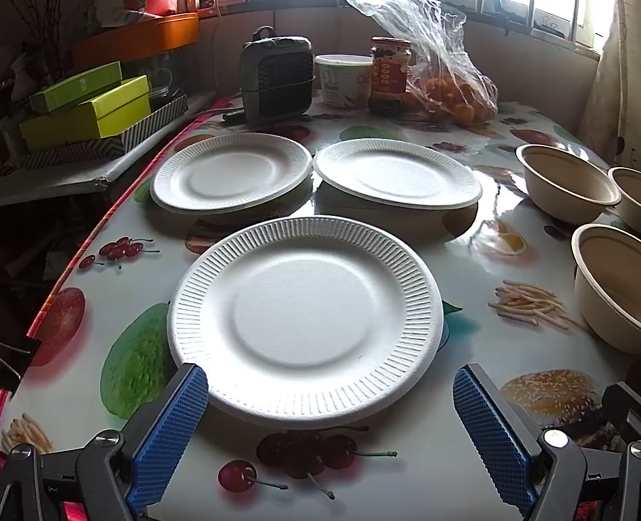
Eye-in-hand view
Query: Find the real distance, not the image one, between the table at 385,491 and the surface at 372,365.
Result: Between the table at 385,491 and the surface at 372,365, the distance is 2.8 in.
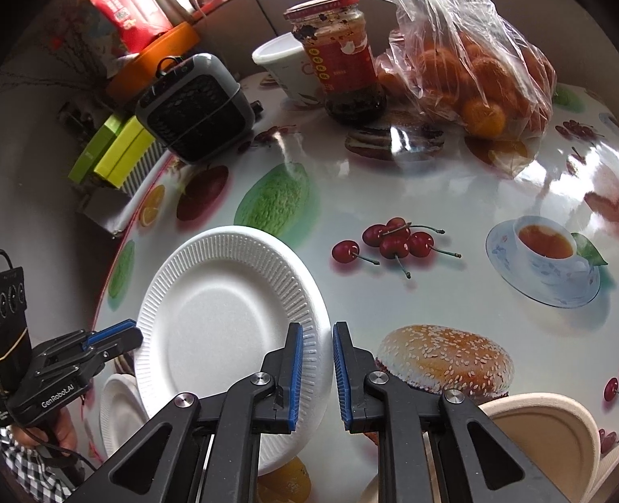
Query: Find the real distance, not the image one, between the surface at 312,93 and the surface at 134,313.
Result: Between the surface at 312,93 and the surface at 134,313, the distance is 13.3 in.
